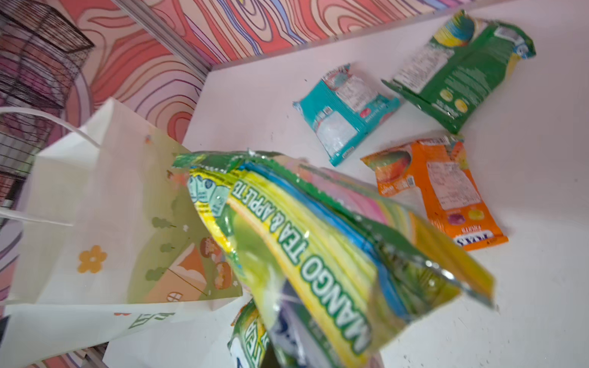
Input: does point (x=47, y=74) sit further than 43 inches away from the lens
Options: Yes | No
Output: No
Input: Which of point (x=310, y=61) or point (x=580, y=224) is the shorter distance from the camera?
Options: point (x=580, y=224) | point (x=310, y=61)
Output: point (x=580, y=224)
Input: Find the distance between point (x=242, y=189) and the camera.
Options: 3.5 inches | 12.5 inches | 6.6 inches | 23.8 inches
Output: 3.5 inches
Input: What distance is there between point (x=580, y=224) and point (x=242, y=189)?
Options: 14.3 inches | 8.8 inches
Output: 14.3 inches
